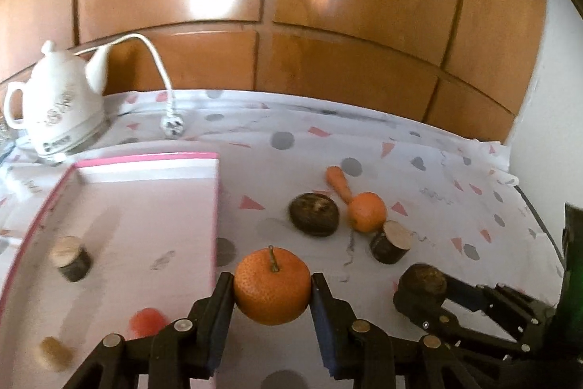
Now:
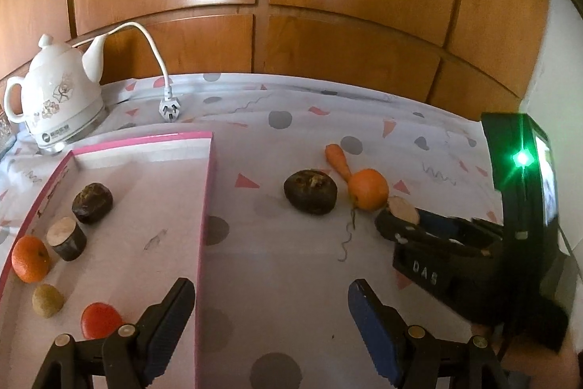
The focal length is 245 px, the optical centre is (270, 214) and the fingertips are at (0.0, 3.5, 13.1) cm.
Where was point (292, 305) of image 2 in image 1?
[299, 325]
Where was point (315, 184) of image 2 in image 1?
[319, 208]
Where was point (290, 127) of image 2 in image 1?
[292, 148]
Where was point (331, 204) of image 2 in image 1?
[333, 227]
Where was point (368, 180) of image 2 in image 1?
[368, 204]
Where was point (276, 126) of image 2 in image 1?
[278, 147]
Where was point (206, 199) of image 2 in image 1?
[214, 219]
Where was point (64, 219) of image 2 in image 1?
[67, 239]
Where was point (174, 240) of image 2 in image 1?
[183, 260]
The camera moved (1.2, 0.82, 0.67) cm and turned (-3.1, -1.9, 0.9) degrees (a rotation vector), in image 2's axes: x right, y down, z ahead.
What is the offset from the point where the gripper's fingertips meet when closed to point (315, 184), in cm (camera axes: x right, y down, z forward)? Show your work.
In image 1: (319, 208)
Lens distortion: small
Without the rotation = (319, 208) rotated by (3.1, 1.9, -0.9) degrees = (327, 194)
Parallax in x = 327 - 315 = 12 px
Pixels from centre = 327 - 270 = 57 px
Depth = (focal length * move right - pixels from centre * move ahead) / parallax = (245 * 1.2 - 57 * 0.67) / 12 = (294 - 38.19) / 12 = 255.81 / 12 = 21.3 cm
Right of the camera = (x - centre x) * depth / focal length = (315 - 270) * 21.3 / 245 = 3.9 cm
Down from the camera = (y - centre y) * depth / focal length = (184 - 214) * 21.3 / 245 = -2.6 cm
Offset = (right, down, depth) - fingertips = (3.9, -2.6, 21.3) - (0.0, 3.5, 13.1) = (3.9, -6.1, 8.2) cm
Would closing now pinch that exact spot? no
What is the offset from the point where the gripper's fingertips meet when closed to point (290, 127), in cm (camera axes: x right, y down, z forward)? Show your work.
In image 1: (292, 148)
Lens distortion: small
Without the rotation = (292, 148) rotated by (3.1, 1.9, -0.9) degrees = (299, 133)
Parallax in x = 299 - 290 = 9 px, too small to triangulate
Depth by eye ≈ 30.1 cm
Right of the camera ≈ 2.6 cm
Down from the camera ≈ -11.2 cm
Offset = (right, down, depth) - fingertips = (2.6, -11.2, 30.1) - (0.0, 3.5, 13.1) = (2.6, -14.7, 17.0) cm
Would closing now pinch that exact spot? no
